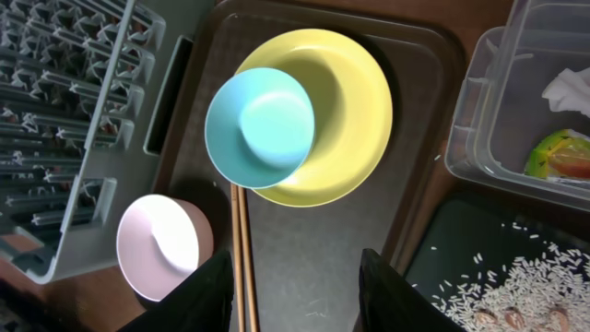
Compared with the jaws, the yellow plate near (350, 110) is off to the right.
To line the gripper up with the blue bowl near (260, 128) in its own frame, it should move 3.8 centimetres to the left and 3.3 centimetres down.
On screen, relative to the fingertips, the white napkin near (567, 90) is higher.
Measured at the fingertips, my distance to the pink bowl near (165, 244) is 33.4 centimetres.
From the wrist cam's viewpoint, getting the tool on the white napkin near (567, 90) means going up.
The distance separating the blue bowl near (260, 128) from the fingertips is 26.0 centimetres.
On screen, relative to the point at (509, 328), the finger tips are higher.
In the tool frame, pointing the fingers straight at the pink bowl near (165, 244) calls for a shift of 16.3 centimetres to the left and 17.9 centimetres down.
